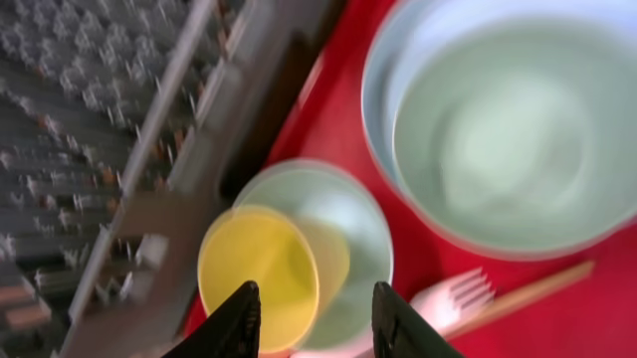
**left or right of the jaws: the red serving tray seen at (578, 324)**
The red serving tray seen at (578, 324)? right.

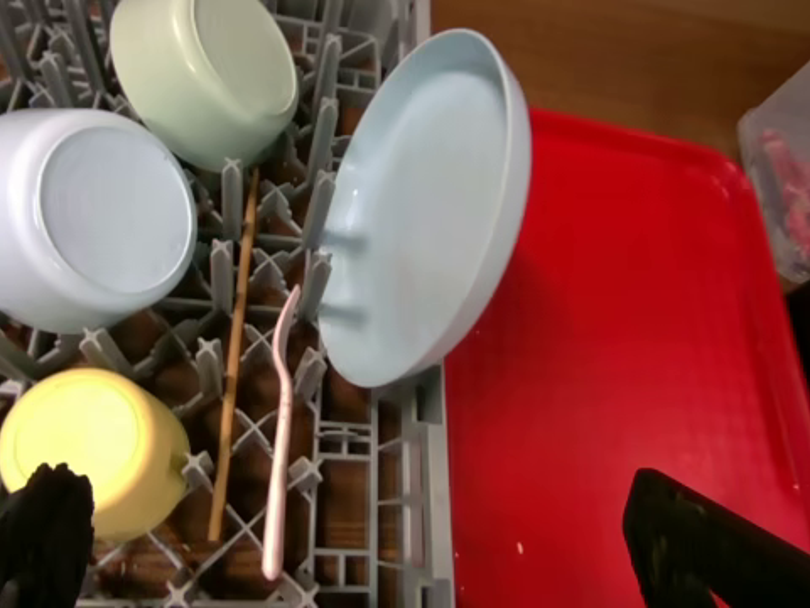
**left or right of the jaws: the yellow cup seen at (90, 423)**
The yellow cup seen at (90, 423)? left.

